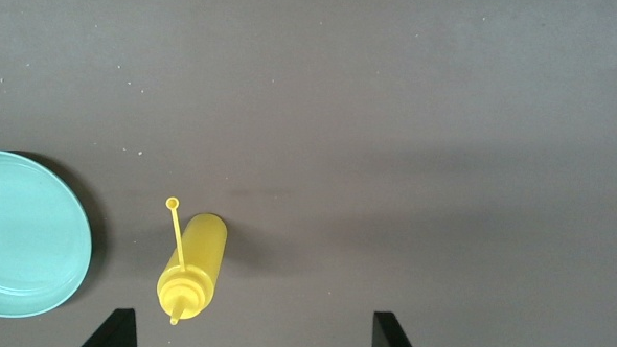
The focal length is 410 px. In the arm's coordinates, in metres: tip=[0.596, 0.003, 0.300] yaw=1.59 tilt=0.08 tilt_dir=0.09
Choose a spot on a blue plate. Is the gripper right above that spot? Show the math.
Blue plate: at (18, 227)
Where the gripper would land: (271, 173)
Gap right in the image ≈ -0.294 m
Gap up in the image ≈ -0.059 m
Image right, in the arm's axes = (cos(yaw), sin(yaw)) = (cos(1.59), sin(1.59)) = (-0.019, 1.000)
Image up, in the arm's axes = (-sin(yaw), cos(yaw)) = (-1.000, -0.019)
Move = gap right × image right + gap up × image up = -0.294 × (-0.019, 1.000) + (-0.059) × (-1.000, -0.019) = (0.065, -0.293) m
Goal = tip + move = (0.596, 0.003) + (0.065, -0.293) = (0.661, -0.290) m
Distance to move = √(0.065² + (-0.293)²) = 0.300 m
Lined up (within 0.02 m)? 0.300 ≥ 0.02, so no
